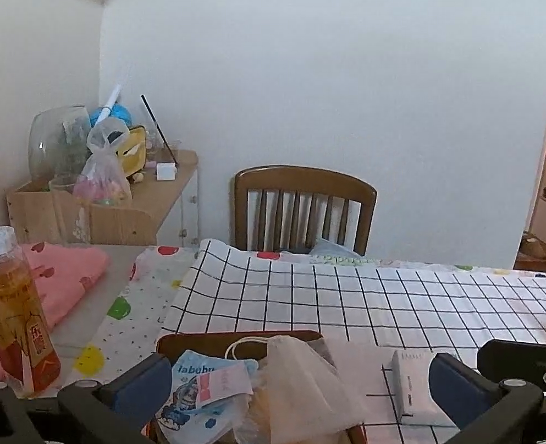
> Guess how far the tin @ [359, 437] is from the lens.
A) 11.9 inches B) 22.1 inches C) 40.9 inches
A
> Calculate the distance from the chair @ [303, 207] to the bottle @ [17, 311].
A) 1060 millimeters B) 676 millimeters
A
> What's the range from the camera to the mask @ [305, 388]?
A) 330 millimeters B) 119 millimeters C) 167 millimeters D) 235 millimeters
A
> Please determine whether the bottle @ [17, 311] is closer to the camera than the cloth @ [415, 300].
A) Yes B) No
A
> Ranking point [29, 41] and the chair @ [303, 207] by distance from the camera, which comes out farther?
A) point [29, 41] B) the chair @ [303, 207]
B
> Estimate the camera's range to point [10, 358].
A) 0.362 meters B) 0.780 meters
A
